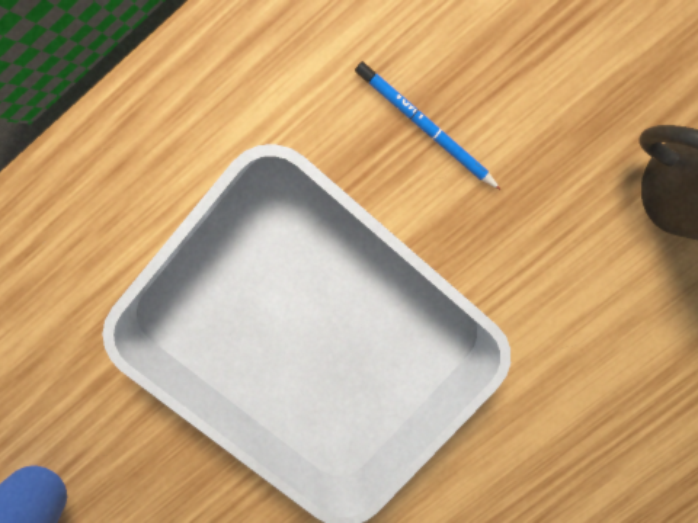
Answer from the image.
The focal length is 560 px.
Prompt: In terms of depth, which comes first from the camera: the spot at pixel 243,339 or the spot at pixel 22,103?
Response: spot at pixel 243,339

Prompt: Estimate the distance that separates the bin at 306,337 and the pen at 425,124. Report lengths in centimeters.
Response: 16.5

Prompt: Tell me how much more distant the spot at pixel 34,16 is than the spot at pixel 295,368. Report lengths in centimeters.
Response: 43.7

